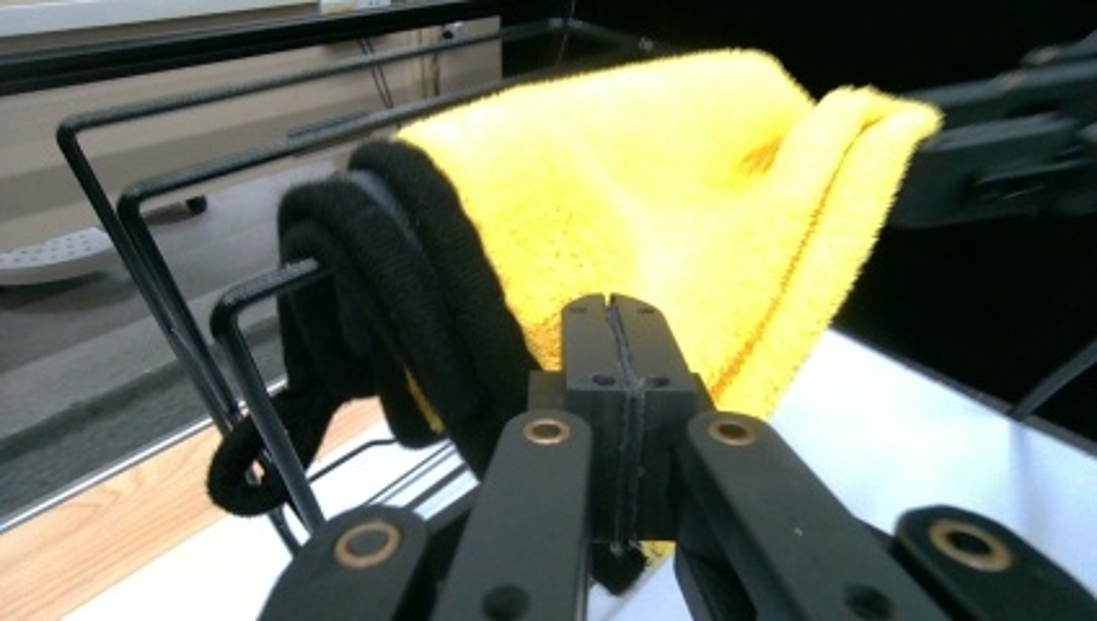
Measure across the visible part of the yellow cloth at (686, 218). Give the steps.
Real size ≈ 10.2 cm
Endpoints: (433, 160), (862, 258)
Size in pixels = √((862 − 433)² + (258 − 160)²) = 440 px
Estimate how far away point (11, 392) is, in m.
1.21
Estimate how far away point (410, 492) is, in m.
0.36
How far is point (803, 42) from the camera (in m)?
1.04
